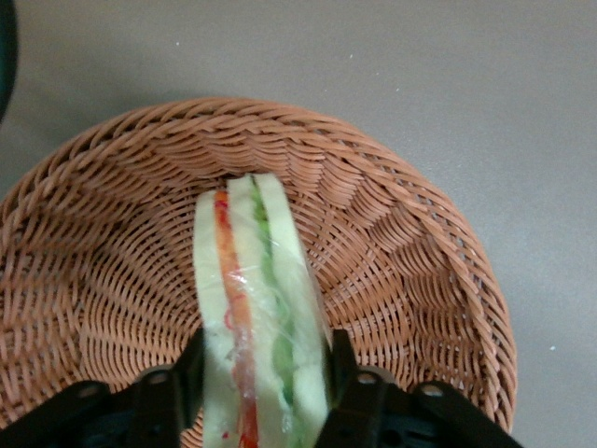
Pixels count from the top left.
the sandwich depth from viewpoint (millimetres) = 147
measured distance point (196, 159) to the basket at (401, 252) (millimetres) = 123
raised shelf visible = NO.
